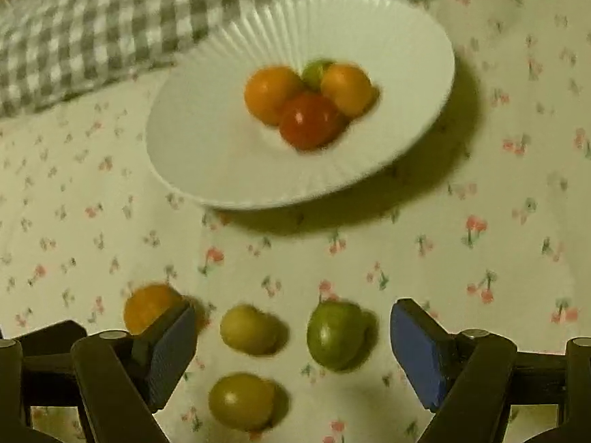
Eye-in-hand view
If a lamp at the camera lit two equally pale objects, which would get more light, the orange seen at column 273, row 85 or the green fruit seen at column 337, row 325?
Answer: the green fruit
A robot reported the orange seen at column 273, row 85 as the less distant object compared with the green fruit seen at column 337, row 325. Was that report accurate?
Answer: no
